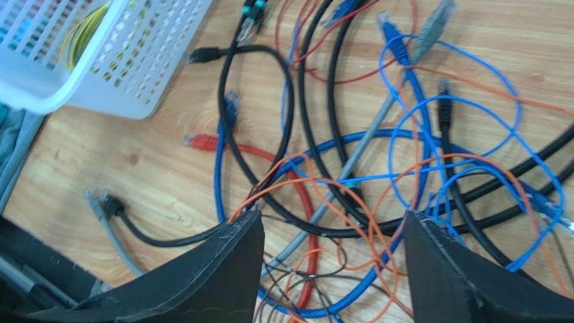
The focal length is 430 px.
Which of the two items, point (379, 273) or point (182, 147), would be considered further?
point (182, 147)

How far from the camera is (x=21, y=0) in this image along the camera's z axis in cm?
53.4

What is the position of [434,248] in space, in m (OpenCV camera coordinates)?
(0.036, 0.021, 0.101)

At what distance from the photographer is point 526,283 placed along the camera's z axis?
0.08 meters

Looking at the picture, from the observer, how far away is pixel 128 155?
46.1 centimetres

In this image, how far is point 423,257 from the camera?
11.1cm

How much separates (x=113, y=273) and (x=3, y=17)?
1.079 feet

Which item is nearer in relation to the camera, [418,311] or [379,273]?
[418,311]

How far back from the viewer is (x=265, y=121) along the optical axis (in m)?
0.38

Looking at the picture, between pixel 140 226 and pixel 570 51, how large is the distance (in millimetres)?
379

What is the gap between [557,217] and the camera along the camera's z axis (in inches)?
8.71

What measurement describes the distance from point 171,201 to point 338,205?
169 mm

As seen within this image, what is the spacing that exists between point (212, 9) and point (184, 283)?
435 mm

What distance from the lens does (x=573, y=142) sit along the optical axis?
24.9 cm

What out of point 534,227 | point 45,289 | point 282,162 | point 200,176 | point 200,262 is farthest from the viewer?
point 45,289

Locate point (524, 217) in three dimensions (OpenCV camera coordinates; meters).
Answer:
(0.144, 0.034, 0.247)

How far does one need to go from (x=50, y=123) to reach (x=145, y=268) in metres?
0.27

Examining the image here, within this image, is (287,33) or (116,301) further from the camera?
(287,33)

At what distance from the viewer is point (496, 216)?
25.0 centimetres

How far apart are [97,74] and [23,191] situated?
245mm

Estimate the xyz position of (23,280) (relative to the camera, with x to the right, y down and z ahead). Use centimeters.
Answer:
(-27.2, 12.4, 47.5)

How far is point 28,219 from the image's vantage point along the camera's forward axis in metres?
0.51

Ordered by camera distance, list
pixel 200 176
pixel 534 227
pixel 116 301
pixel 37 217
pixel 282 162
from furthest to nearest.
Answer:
pixel 37 217
pixel 200 176
pixel 282 162
pixel 534 227
pixel 116 301
